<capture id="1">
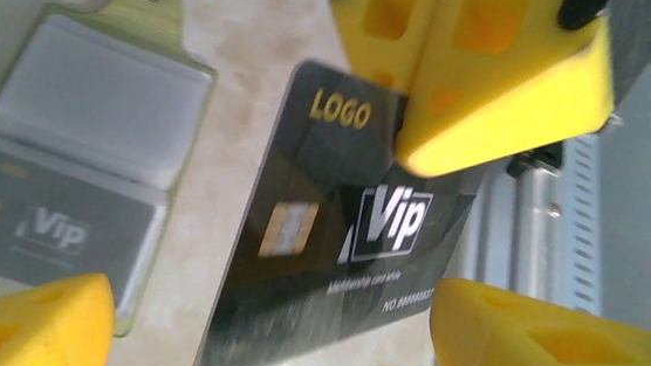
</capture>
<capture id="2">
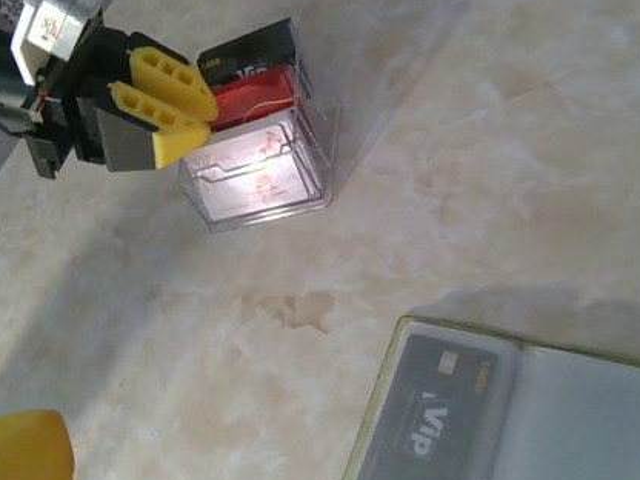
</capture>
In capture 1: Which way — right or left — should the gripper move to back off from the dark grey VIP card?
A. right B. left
A
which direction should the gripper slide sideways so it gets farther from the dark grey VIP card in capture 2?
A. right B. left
B
